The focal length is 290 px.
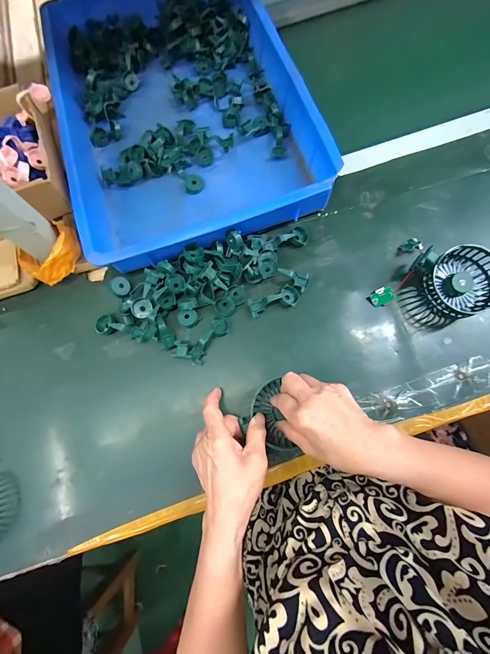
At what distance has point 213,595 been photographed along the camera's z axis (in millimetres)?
291

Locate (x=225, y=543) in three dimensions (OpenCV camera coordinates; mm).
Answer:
(-20, 218, 297)

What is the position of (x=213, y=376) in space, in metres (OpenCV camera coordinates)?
(-0.045, 0.072, 0.425)

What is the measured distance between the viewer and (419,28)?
71.5 centimetres

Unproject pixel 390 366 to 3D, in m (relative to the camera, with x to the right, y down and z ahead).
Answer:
(0.203, 0.055, 0.411)

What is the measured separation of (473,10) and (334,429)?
3.158ft

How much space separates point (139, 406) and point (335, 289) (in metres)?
0.331

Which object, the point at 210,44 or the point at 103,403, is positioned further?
the point at 210,44

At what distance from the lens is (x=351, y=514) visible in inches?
12.66

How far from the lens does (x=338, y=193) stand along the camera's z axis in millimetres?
468

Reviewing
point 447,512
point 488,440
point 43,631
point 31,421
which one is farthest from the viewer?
point 488,440

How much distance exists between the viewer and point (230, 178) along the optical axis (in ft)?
1.593

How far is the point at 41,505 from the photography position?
15.55 inches

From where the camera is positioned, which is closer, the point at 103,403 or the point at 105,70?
the point at 103,403

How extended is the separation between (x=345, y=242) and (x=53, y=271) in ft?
1.420

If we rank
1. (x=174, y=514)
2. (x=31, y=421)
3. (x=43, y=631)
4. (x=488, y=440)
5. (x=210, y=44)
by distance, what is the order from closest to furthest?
(x=174, y=514)
(x=31, y=421)
(x=210, y=44)
(x=43, y=631)
(x=488, y=440)

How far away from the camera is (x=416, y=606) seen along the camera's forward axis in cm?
20.7

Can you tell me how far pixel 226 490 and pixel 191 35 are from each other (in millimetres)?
718

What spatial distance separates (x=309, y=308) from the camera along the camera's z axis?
1.392 feet

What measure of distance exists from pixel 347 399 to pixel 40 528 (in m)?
0.428

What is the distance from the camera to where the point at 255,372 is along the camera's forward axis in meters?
0.423

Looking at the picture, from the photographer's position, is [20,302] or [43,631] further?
[43,631]

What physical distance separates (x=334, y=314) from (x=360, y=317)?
0.039 m
